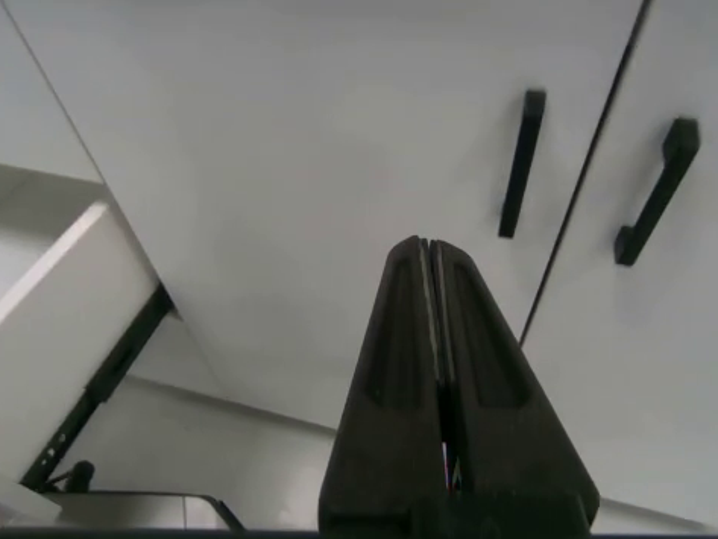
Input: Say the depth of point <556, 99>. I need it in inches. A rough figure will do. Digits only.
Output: 11
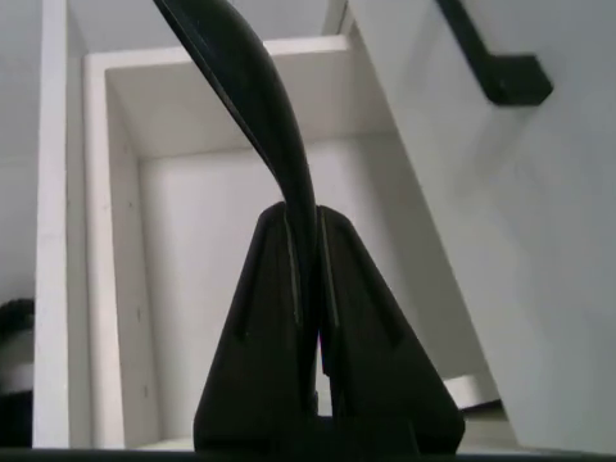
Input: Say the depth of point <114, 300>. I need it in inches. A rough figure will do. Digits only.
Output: 11
